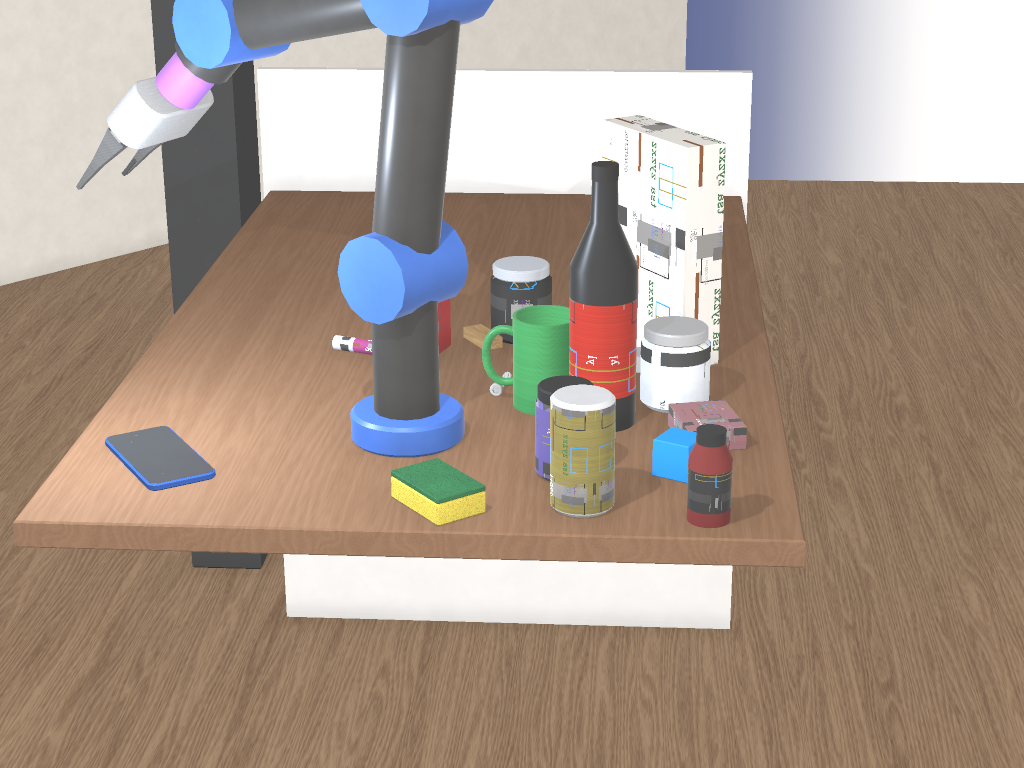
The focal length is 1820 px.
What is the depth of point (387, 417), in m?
2.010
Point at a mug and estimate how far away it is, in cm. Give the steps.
Position in the image: (532, 351)
Edge pixels: (524, 412), (526, 307)
Size in pixels = sqrt((526 - 524)^2 + (412 - 307)^2) = 105 px
Physical size ≈ 12.4 cm
Distance from the camera = focal length * physical size / size in pixels = 1820 * 12.4 / 105 = 214.9 cm
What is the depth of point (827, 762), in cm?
290.6
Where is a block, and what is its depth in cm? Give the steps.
Position in the image: (673, 454)
Edge pixels: (667, 478), (677, 428)
Size in pixels = sqrt((677 - 667)^2 + (478 - 428)^2) = 51 px
Physical size ≈ 5.5 cm
Distance from the camera = focal length * physical size / size in pixels = 1820 * 5.5 / 51 = 196.3 cm
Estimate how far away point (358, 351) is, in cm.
231.1
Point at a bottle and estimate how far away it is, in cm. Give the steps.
Position in the image: (709, 478)
Edge pixels: (708, 527), (711, 424)
Size in pixels = sqrt((711 - 708)^2 + (527 - 424)^2) = 103 px
Physical size ≈ 10.4 cm
Distance from the camera = focal length * physical size / size in pixels = 1820 * 10.4 / 103 = 183.8 cm
